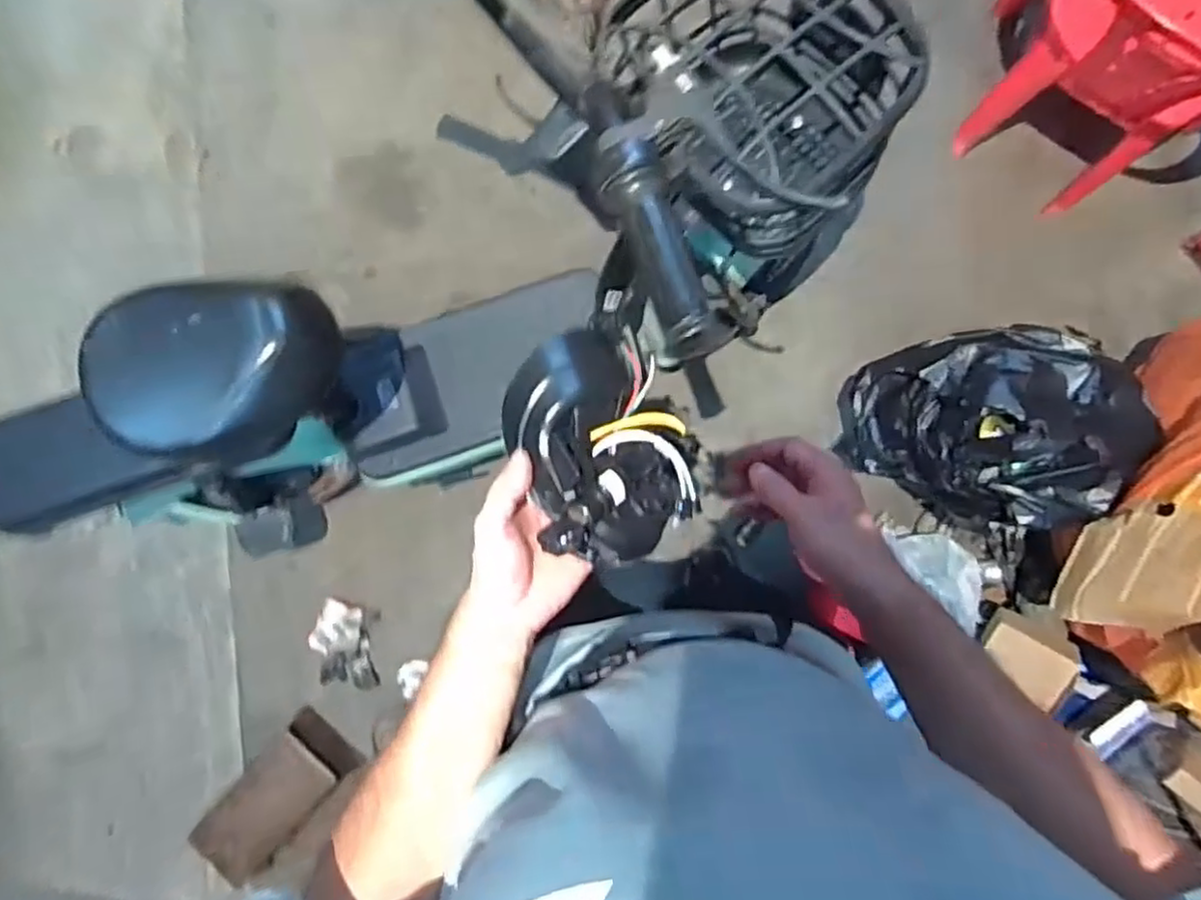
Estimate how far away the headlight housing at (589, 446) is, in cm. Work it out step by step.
Edge pixels: (598, 327), (598, 565)
Real size ≈ 17.2 cm
Size in the image = 565 - 327 = 238 px
Focal length ≈ 700 px
Distance = focal length · real size / size in the image = 700 · 17.2 / 238 = 50.6 cm
